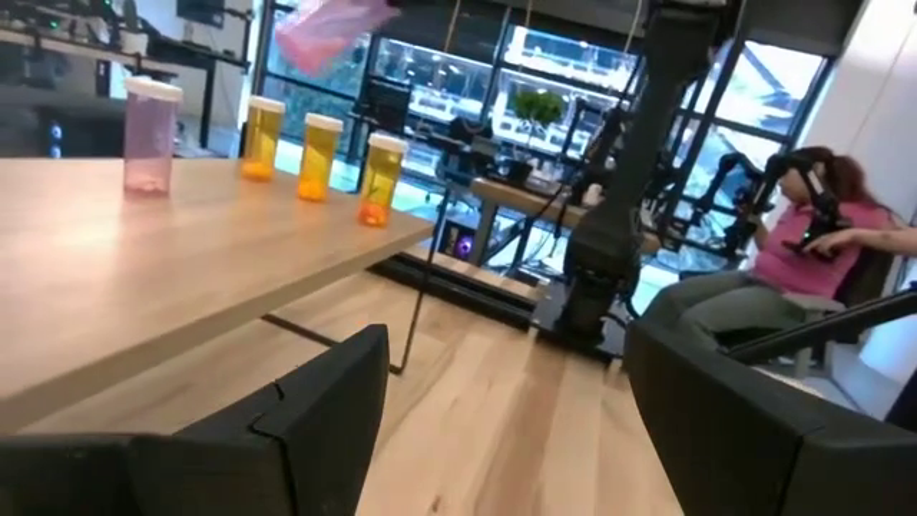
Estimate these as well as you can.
forward gap from the jaw tips along the tool axis to the pink bottle at (x=154, y=98) (meters) ... 0.16
the pink bottle at (x=154, y=98) left/right of gripper ... left
Up/down to aim the jaws at the pink bottle at (x=154, y=98) (camera frame) ... up
